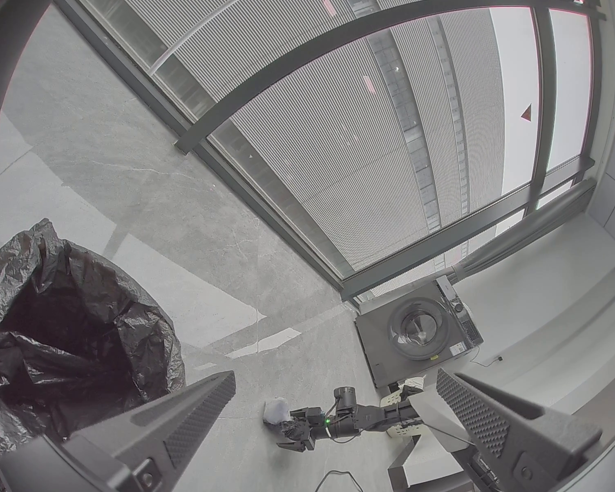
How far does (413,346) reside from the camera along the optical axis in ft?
4.116

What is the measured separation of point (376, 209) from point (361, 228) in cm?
16.7

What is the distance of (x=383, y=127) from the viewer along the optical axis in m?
0.933

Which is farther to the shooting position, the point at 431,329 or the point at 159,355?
the point at 431,329

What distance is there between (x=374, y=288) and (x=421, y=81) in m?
1.475

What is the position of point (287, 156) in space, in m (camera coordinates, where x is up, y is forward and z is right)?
(0.437, 1.003, -0.100)

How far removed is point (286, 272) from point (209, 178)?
0.567 meters

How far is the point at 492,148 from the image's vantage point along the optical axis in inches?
39.97

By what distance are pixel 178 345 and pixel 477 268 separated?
2080 millimetres

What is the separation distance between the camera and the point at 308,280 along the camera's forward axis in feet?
4.119

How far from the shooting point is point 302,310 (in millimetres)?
999

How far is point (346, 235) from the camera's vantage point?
1.414 m

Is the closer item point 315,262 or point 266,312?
point 266,312

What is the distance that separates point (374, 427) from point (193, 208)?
828 millimetres

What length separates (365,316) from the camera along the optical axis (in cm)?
160.5

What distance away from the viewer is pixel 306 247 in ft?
4.482

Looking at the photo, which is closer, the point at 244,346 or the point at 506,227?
the point at 244,346

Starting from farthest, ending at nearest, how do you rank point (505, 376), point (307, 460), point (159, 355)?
point (505, 376)
point (307, 460)
point (159, 355)

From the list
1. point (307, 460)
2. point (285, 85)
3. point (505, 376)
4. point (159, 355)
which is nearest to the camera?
point (159, 355)

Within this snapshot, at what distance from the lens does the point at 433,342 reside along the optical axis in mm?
1190

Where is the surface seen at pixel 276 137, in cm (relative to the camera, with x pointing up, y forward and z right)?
(50.1, 93.5, -15.0)

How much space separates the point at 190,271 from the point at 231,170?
0.605 metres

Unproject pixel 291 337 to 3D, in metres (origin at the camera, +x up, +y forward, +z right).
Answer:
(-0.363, 0.799, -0.071)
